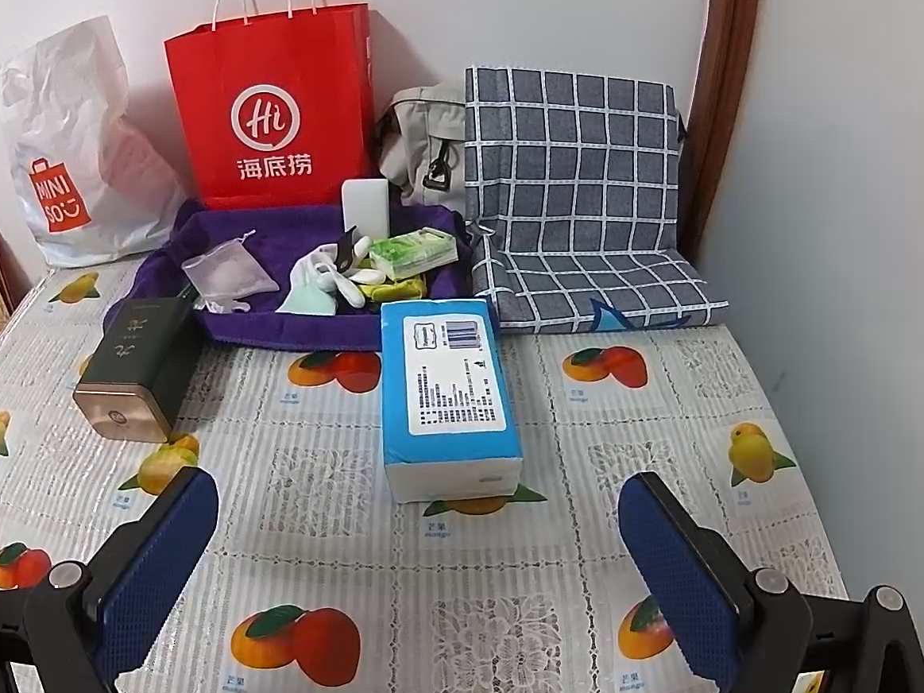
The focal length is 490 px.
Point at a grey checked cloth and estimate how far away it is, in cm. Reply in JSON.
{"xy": [570, 158], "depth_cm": 50.6}
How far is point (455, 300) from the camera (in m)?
0.41
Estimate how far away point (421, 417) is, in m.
0.32
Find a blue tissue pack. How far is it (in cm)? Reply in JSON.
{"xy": [450, 445], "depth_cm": 30.6}
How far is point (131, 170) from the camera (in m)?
0.51
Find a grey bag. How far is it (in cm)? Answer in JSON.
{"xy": [424, 122], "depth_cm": 54.4}
